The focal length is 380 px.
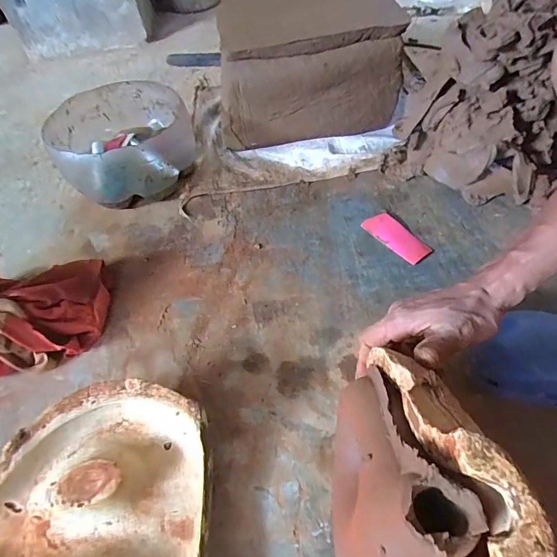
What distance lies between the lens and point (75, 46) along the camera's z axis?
1121mm

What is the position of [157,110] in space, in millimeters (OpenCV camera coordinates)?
(-241, -334, 760)

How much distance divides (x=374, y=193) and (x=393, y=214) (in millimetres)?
62

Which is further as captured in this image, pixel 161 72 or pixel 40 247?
pixel 161 72

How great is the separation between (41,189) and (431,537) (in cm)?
83.4

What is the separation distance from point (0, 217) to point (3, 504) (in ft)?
1.73

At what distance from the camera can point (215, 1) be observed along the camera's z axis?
126.4cm

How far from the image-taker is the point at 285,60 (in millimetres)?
621

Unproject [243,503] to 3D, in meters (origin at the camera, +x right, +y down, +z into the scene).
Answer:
(-0.036, 0.236, 0.401)

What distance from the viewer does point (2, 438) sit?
46.2 centimetres

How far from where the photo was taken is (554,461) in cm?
42.3

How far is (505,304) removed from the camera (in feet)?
1.13

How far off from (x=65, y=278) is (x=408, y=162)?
0.58m

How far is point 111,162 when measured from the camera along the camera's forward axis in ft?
1.91

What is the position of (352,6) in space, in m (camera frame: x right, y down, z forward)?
(0.162, -0.596, 0.839)

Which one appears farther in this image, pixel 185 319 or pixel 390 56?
pixel 390 56

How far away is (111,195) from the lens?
645 millimetres

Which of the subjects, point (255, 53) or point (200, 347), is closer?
point (200, 347)

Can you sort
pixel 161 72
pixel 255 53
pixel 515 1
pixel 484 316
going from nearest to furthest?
pixel 484 316 < pixel 515 1 < pixel 255 53 < pixel 161 72

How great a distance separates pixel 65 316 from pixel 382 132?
2.062ft

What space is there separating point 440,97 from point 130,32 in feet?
3.12

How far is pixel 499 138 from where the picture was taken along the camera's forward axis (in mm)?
540

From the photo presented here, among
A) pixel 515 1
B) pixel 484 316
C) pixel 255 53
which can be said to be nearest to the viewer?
pixel 484 316
